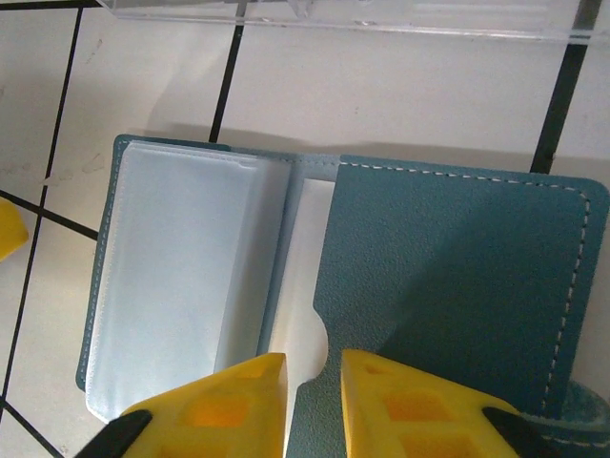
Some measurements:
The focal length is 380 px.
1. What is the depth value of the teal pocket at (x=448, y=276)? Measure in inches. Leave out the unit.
3.3
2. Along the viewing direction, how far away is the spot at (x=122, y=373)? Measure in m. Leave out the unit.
0.123
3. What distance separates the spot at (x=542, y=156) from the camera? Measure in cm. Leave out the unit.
8.5
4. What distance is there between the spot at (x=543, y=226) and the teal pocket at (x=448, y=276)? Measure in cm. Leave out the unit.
2.2
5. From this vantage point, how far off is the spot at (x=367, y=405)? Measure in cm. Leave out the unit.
6.5
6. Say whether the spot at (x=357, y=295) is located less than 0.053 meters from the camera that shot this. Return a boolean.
False
